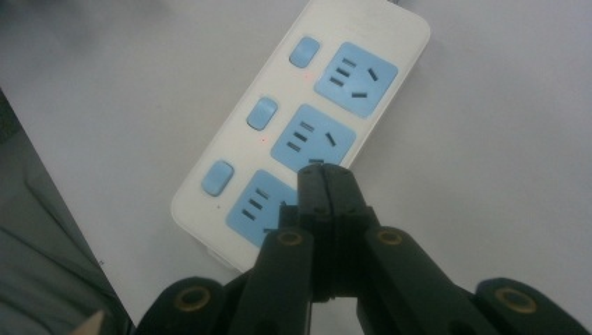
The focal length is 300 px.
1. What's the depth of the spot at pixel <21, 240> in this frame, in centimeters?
24.0 centimeters
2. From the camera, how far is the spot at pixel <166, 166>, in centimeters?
19.6 centimeters
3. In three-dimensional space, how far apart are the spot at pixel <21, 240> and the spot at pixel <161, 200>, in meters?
0.146 meters
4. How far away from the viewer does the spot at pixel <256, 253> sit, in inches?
6.0 inches
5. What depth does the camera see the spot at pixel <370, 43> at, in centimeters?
16.4 centimeters
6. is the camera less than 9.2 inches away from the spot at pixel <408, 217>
yes
